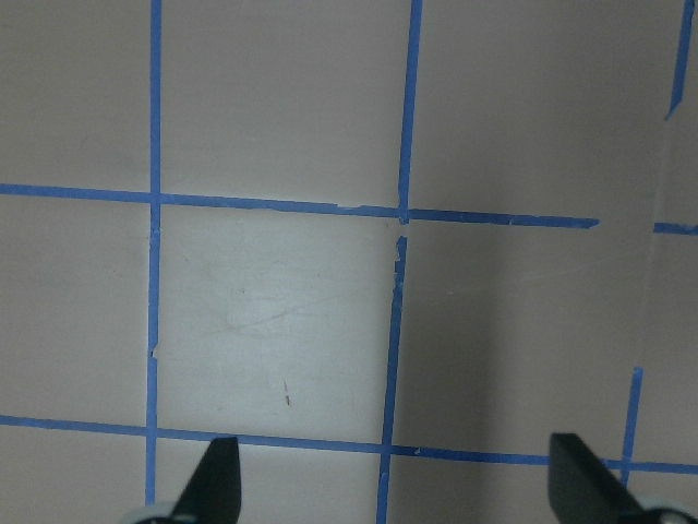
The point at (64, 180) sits 48.3 centimeters from the camera.
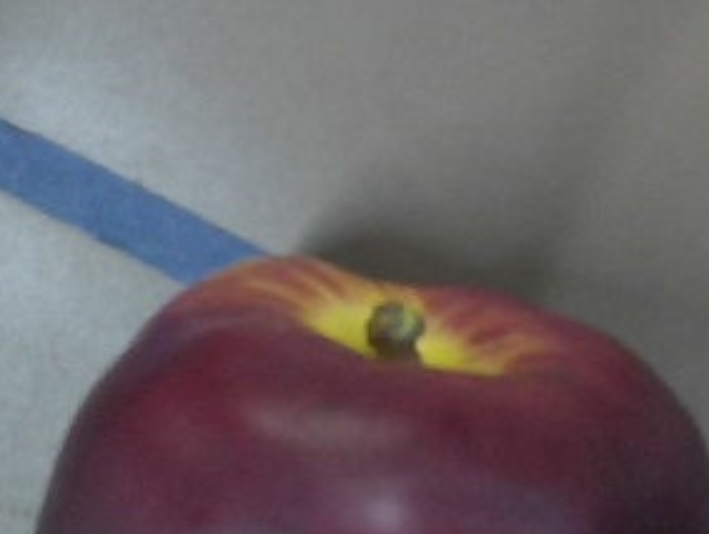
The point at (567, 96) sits 15.2 centimeters from the camera.
